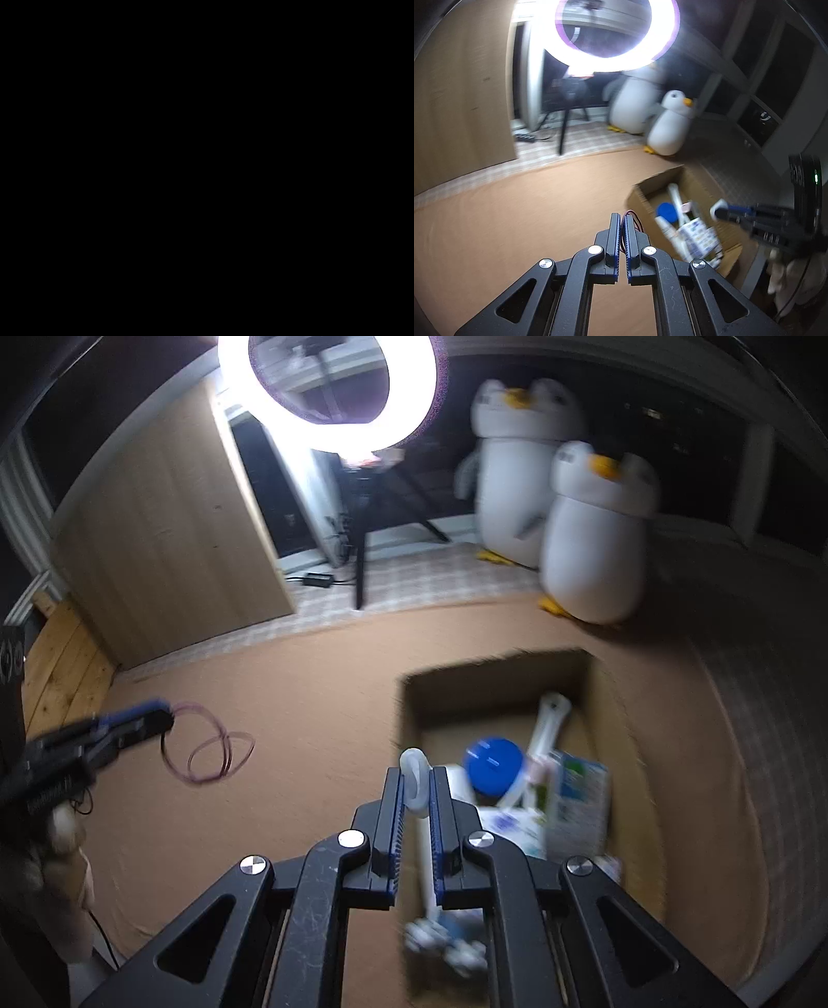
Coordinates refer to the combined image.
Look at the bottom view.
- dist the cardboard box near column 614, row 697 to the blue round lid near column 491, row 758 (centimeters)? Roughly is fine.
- 11 centimeters
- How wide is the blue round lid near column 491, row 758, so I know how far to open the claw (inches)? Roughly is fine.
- 2 inches
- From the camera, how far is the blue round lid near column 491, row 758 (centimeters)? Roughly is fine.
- 25 centimeters
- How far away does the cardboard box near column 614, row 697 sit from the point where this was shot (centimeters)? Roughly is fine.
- 21 centimeters
